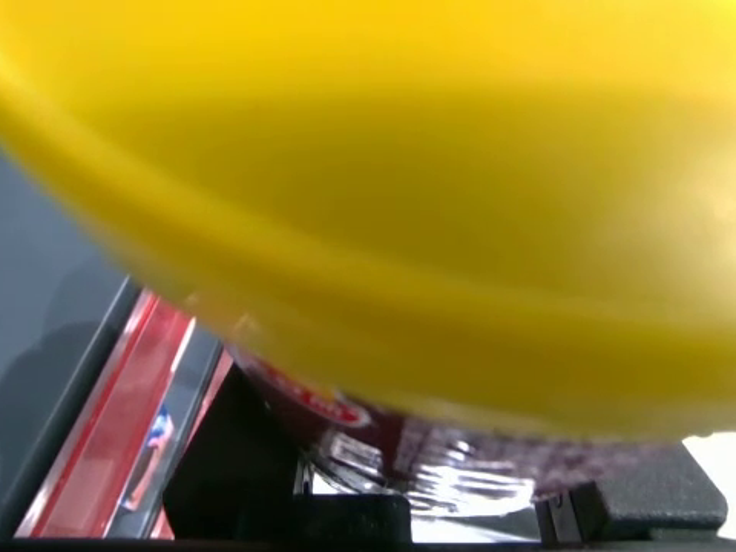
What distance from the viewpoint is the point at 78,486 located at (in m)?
0.20

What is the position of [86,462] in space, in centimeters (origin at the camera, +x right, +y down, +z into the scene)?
(-11.4, 7.6, 20.1)

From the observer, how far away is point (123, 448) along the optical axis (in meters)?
0.21

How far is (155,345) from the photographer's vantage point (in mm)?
235

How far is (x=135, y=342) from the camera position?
22.9cm

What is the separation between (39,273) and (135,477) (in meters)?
0.10

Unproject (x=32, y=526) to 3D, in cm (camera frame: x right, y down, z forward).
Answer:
(-12.4, 9.3, 18.2)

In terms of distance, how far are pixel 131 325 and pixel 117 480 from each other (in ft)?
0.22

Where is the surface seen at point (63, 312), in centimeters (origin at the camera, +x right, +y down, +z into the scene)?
(-13.5, 1.6, 22.0)

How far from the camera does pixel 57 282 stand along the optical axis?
0.23 m

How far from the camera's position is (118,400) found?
8.53 inches

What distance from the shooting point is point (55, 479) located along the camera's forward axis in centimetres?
19.2

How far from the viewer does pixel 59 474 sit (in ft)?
0.64

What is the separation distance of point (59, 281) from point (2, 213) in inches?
1.79

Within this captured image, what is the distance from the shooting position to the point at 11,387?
199mm
